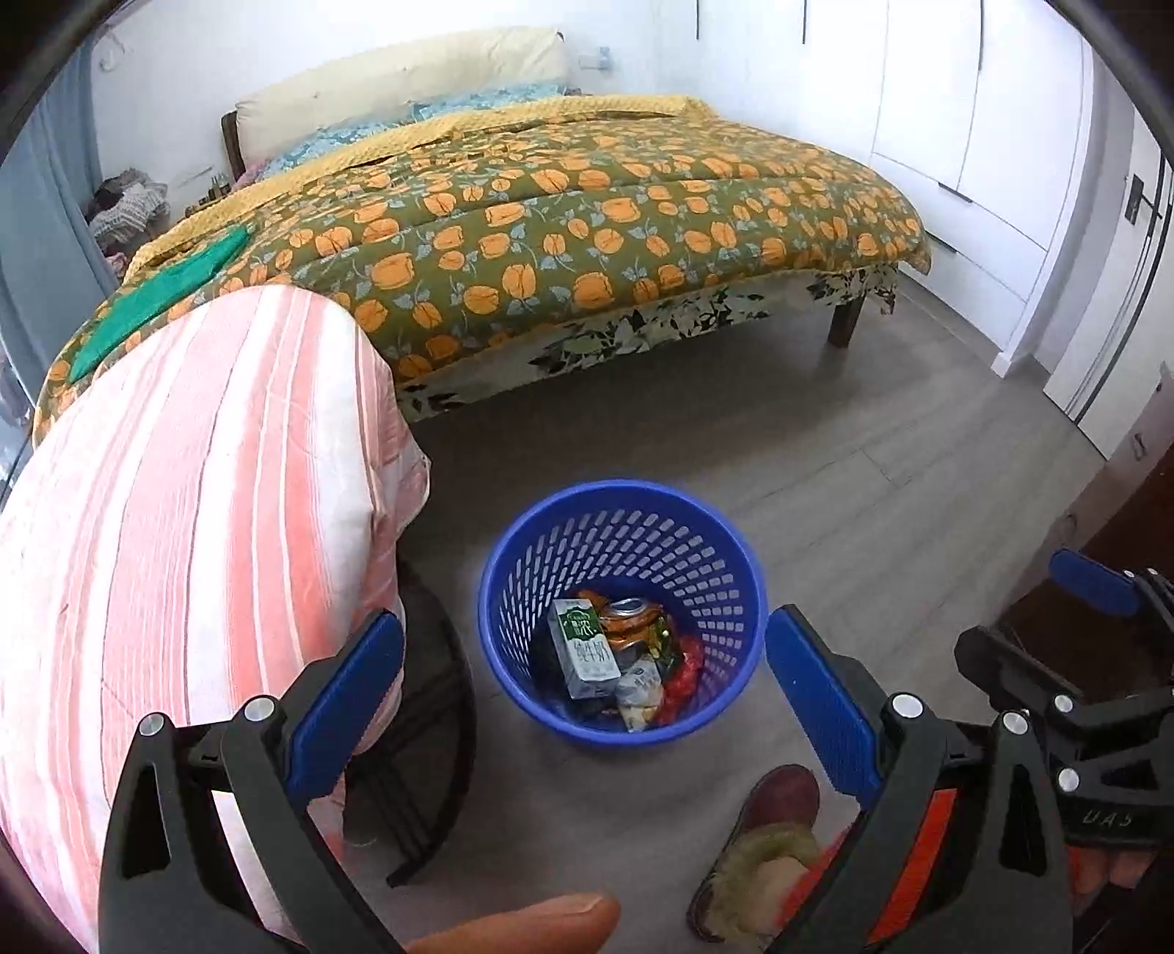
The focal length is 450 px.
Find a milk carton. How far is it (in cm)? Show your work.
Location: (582, 650)
Endpoints: (557, 656), (607, 641)
Size in the image = √((607 - 557)² + (656 - 641)²) = 52 px
Physical size ≈ 5.8 cm
Depth = focal length × physical size / size in the image = 450 × 5.8 / 52 = 50.2 cm
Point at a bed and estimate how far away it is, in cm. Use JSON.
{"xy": [557, 213], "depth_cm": 48.5}
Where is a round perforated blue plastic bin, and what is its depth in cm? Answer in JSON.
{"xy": [620, 609], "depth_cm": 55.4}
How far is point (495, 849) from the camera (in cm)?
43.5
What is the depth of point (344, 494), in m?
0.181
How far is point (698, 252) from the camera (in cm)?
52.4
